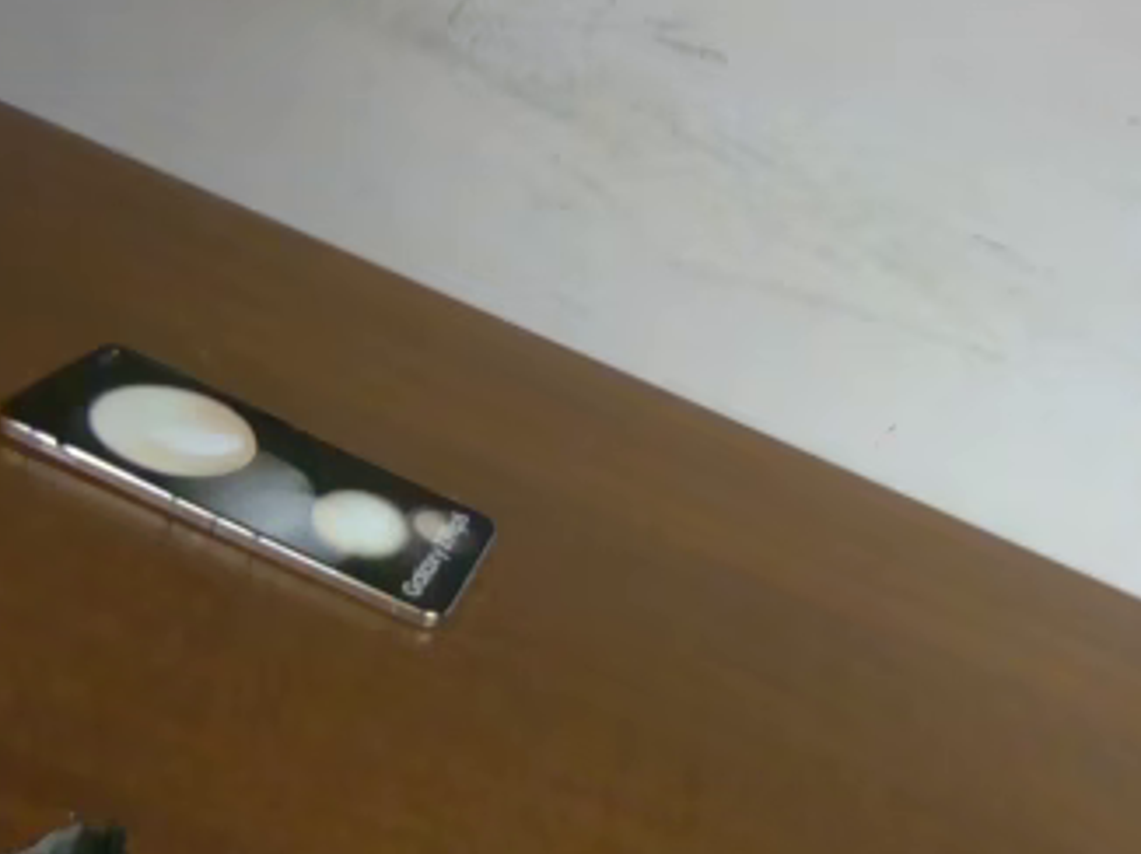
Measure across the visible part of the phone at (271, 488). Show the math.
Real size: about 16.5 cm
Edge pixels: (42, 381), (467, 580)
Size in the image = sqrt((467 - 42)^2 + (580 - 381)^2) = 469 px
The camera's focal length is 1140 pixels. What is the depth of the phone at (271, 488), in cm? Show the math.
Distance from the camera = focal length * real size / size in the image = 1140 * 16.5 / 469 = 40.1 cm
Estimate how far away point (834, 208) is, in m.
0.578
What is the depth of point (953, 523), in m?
0.641
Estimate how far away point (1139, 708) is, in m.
0.554
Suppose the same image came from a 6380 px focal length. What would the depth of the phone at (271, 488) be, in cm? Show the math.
Distance from the camera = focal length * real size / size in the image = 6380 * 16.5 / 469 = 224.5 cm
